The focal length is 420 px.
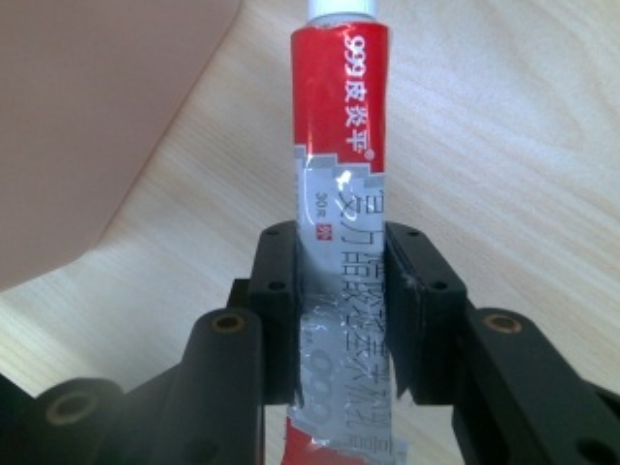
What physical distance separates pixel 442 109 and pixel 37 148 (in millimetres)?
134

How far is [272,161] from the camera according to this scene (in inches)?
6.76

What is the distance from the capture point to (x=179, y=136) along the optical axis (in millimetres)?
174

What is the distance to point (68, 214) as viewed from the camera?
141mm

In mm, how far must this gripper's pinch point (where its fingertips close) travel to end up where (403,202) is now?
67

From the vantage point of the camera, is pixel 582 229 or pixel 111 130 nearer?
pixel 111 130

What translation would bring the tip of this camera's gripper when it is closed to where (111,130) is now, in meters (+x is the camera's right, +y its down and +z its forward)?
(-0.069, -0.039, 0.019)

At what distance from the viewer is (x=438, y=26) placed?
0.156m

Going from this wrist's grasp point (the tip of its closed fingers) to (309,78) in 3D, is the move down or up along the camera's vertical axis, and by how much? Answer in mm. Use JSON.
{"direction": "up", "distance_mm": 39}

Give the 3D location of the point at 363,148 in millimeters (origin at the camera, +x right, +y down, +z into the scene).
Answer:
(11, -18, 90)

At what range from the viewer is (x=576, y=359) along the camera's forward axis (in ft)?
0.570

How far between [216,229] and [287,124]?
53 mm

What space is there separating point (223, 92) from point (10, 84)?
9.3cm

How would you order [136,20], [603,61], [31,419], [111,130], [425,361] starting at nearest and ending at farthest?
[31,419] → [425,361] → [136,20] → [111,130] → [603,61]

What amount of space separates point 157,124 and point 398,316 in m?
0.122

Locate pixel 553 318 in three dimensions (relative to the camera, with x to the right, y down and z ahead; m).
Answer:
(0.098, 0.035, 0.171)

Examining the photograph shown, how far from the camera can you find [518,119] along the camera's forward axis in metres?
0.159

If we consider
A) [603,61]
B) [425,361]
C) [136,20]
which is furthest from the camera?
[603,61]

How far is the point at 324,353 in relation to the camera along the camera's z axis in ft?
0.298

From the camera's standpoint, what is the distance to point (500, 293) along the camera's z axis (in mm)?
172

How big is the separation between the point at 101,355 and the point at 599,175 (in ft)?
0.741

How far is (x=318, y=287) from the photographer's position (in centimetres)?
9.3

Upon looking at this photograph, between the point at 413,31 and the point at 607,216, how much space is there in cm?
10.2

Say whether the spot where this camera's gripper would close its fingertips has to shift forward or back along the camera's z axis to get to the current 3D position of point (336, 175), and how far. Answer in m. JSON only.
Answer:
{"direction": "back", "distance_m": 0.021}

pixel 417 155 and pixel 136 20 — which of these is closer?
pixel 136 20

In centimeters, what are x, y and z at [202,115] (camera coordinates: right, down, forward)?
(-4.4, -4.8, 17.1)

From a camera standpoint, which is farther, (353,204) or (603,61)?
(603,61)
